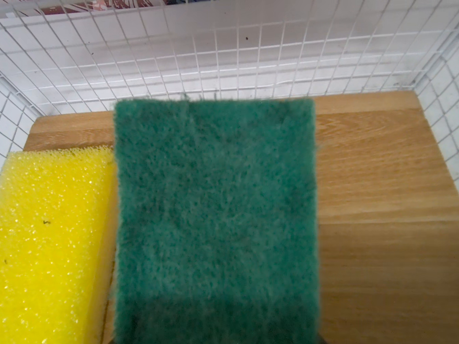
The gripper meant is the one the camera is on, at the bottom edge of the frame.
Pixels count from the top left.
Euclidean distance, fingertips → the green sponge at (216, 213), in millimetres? The gap from the gripper tips to the green sponge at (216, 213) is around 51 millimeters.
